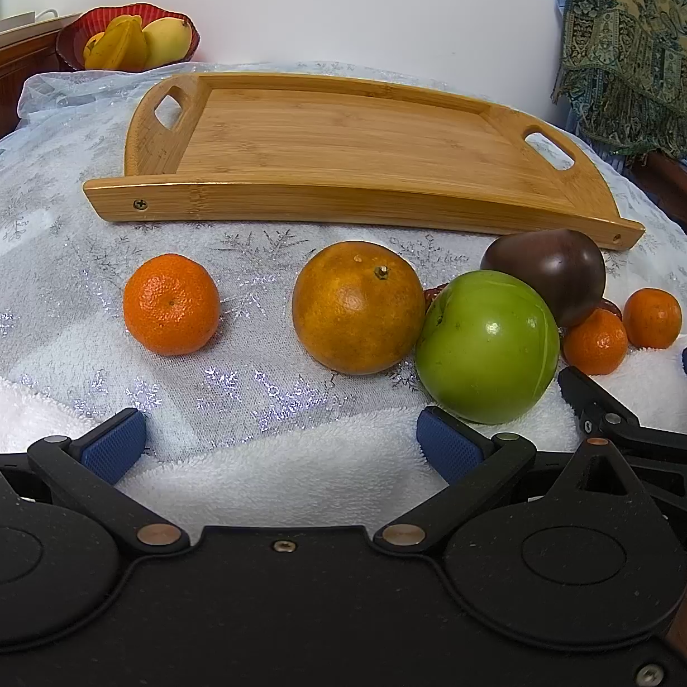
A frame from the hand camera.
To approach the small mandarin located at (x=170, y=303) from the side away from the green fruit located at (x=487, y=348), do I come in from the left or right, in the camera view?
left
To slide the small mandarin located at (x=170, y=303) away from the green fruit located at (x=487, y=348), which way do I push it, left or right, from the camera's view?
left
